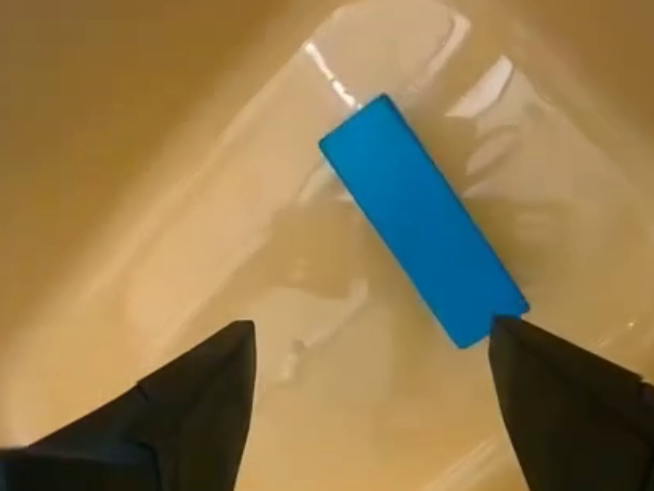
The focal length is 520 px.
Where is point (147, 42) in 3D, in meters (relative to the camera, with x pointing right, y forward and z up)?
(-0.040, 0.115, 0.045)

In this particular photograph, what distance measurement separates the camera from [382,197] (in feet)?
0.460

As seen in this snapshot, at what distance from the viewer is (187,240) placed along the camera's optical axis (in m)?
0.167

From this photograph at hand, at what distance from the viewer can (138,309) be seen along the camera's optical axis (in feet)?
0.572

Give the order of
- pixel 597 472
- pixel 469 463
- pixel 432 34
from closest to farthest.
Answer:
pixel 597 472, pixel 432 34, pixel 469 463

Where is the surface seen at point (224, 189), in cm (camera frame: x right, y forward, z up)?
(-3.2, 16.2, 1.7)

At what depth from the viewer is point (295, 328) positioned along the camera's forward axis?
16.8cm

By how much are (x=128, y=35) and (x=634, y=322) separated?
0.508 feet

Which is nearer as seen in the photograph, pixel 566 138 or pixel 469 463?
pixel 566 138

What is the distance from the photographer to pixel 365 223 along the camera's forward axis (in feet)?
0.518

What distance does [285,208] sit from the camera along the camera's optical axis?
16.0cm

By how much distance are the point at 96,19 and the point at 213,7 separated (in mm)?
31

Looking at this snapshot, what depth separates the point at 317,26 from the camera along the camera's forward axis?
0.487ft

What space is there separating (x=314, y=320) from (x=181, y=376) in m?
0.090

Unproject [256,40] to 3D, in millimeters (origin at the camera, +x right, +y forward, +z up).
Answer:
(-19, 144, 56)

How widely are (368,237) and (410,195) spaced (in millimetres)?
24

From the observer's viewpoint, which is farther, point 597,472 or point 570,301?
point 570,301

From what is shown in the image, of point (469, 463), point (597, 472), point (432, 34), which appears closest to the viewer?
point (597, 472)

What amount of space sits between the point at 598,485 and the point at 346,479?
119 millimetres

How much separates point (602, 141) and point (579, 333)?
0.185 ft

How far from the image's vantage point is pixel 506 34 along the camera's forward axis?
14.3cm

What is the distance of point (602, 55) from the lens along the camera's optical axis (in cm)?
13.5

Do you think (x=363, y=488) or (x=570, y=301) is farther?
(x=363, y=488)
